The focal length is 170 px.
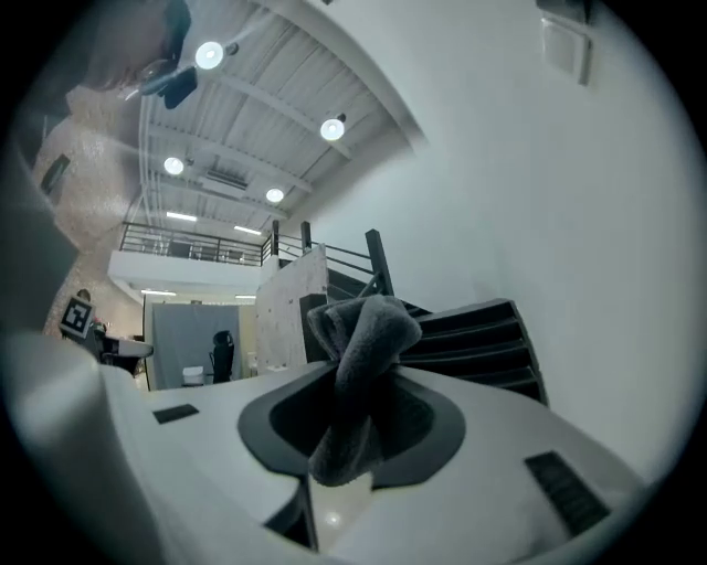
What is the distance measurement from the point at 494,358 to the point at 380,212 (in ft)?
10.922

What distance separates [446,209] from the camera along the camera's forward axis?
8.726ft

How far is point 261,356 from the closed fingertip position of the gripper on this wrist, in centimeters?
281.3

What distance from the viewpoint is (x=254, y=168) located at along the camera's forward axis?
141.97 inches

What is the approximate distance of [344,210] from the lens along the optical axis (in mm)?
4171

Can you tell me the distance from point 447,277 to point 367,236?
63.79 inches

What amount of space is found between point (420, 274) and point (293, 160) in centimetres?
454.3

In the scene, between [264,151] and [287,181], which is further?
[287,181]

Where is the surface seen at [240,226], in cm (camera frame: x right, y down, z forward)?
(-429.0, -191.3, 541.0)

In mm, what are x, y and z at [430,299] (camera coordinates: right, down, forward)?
(1375, 402, 2829)

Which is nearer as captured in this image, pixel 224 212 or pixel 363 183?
pixel 363 183

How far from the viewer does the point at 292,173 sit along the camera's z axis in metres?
4.438

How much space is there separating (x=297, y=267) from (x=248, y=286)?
3314 millimetres

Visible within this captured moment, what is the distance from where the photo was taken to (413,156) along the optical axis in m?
3.065

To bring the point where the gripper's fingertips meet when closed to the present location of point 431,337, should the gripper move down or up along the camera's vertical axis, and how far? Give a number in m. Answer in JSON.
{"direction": "down", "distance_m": 0.542}

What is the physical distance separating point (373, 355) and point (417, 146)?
4.314 meters

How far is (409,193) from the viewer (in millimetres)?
3131

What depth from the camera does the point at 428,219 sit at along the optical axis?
289.0cm

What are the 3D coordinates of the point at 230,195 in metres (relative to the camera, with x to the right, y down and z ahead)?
(-3.802, -2.511, 4.105)

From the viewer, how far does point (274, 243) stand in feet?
13.848

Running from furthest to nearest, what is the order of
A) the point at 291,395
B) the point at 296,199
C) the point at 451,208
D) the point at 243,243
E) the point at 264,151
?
the point at 296,199 → the point at 243,243 → the point at 264,151 → the point at 451,208 → the point at 291,395

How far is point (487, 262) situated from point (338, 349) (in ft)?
8.940

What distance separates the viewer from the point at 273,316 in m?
2.024

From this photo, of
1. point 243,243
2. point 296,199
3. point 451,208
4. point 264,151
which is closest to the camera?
point 451,208

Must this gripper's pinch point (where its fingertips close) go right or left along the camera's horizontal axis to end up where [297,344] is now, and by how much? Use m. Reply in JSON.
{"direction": "left", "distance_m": 0.572}

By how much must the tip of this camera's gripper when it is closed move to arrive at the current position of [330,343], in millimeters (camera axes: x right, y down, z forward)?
(-9, -9, -1)
